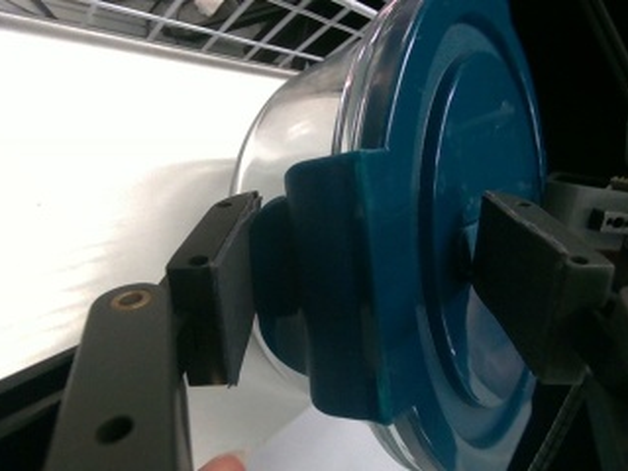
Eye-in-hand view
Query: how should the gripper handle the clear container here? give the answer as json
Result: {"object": "clear container", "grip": "firm but gentle", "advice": "keep it steady and avoid knocking it against the wire rack"}
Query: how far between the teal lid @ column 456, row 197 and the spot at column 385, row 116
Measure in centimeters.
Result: 3.5cm
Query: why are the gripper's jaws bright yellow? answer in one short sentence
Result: they aren't yellow, the jaws are black.
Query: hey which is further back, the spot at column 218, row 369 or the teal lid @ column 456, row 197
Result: the teal lid @ column 456, row 197
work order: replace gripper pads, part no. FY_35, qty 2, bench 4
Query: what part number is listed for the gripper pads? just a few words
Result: part no. FY_35
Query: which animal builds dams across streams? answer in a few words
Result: the beaver
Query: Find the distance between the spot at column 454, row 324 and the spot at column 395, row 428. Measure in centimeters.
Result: 3.0cm
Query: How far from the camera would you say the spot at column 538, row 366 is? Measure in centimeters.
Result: 7.9cm
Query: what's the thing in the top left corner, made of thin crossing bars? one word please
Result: rack
